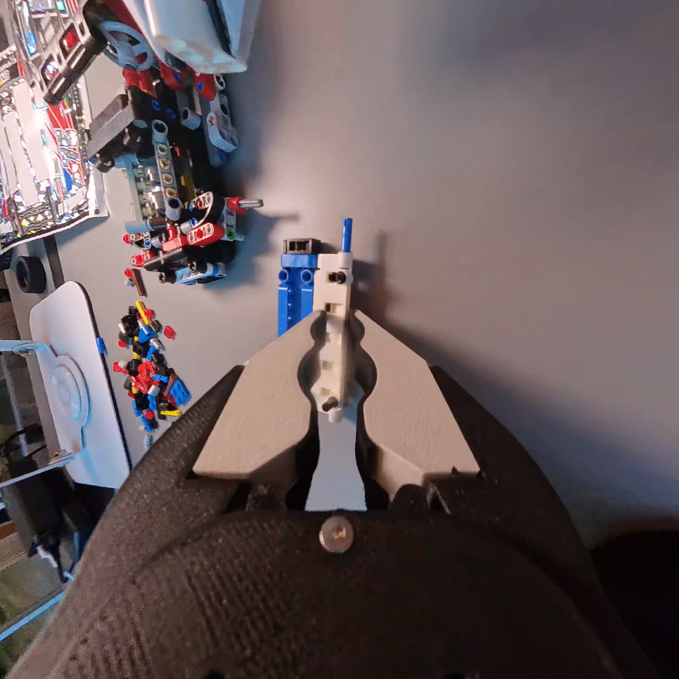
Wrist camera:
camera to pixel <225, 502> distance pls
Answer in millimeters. 58 mm.
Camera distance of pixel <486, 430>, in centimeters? 7.4 cm.
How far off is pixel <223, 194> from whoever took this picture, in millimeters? 183 mm.
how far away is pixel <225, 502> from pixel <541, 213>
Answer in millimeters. 143 mm.
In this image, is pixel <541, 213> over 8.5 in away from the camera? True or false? False.
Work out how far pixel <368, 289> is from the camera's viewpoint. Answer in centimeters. 15.0 cm.
